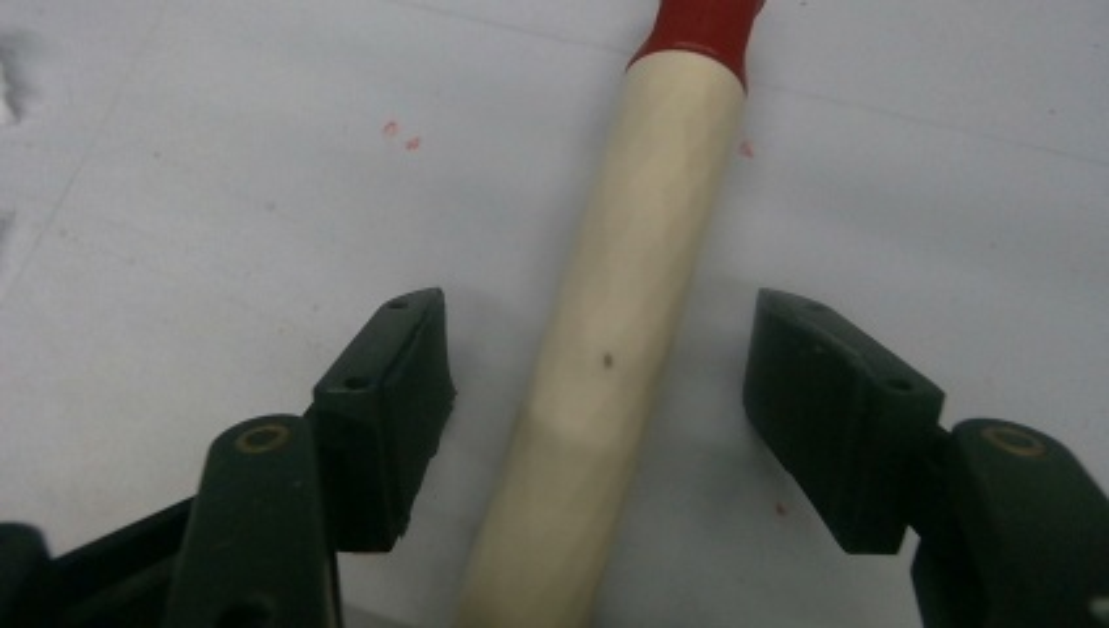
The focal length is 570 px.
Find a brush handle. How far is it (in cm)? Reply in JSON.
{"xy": [629, 299], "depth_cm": 9.6}
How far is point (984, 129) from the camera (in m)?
0.123
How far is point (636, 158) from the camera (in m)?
0.101
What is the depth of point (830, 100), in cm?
12.5
